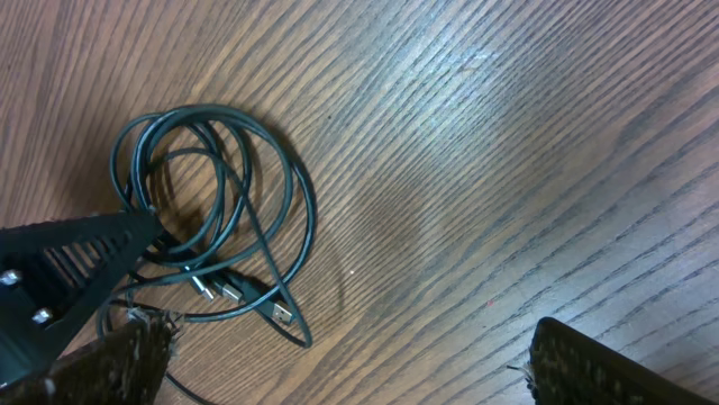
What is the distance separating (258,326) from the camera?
239 mm

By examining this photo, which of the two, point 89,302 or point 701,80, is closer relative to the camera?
point 701,80

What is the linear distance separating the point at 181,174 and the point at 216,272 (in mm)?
67

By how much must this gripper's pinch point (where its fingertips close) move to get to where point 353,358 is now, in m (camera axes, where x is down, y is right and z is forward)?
(0.059, -0.002, 0.123)

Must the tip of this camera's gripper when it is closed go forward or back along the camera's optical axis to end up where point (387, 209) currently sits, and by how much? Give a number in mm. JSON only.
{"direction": "forward", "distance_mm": 95}

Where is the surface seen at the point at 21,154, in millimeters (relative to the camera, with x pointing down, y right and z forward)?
(-36, -265, 286)

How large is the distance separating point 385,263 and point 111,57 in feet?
0.71

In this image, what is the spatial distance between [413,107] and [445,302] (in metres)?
0.10

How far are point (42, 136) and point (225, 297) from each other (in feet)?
0.62

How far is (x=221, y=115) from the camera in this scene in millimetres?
208

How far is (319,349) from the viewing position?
225 millimetres

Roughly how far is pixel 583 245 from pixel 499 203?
0.04m

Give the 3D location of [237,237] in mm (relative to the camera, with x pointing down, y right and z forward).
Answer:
(23, -74, 228)

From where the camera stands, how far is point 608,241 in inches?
6.19

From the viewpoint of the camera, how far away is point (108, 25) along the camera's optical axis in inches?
8.94

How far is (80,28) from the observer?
9.27 inches

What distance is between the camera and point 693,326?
153mm

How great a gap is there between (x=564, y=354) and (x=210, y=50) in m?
0.21

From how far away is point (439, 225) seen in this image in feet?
0.60

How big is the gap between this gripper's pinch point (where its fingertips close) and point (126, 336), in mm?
52

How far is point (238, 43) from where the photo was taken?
7.79 inches

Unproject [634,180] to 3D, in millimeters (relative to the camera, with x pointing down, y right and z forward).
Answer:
(-8, 115, 149)

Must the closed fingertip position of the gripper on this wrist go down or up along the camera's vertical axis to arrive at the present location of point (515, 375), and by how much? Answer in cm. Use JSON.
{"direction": "down", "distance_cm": 5.4}

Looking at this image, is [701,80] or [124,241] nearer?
[701,80]

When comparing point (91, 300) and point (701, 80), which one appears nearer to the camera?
point (701, 80)

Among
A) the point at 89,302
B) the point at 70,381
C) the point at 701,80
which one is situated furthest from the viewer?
the point at 89,302

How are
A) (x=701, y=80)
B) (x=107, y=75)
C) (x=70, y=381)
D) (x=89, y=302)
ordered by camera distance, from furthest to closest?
1. (x=107, y=75)
2. (x=89, y=302)
3. (x=701, y=80)
4. (x=70, y=381)
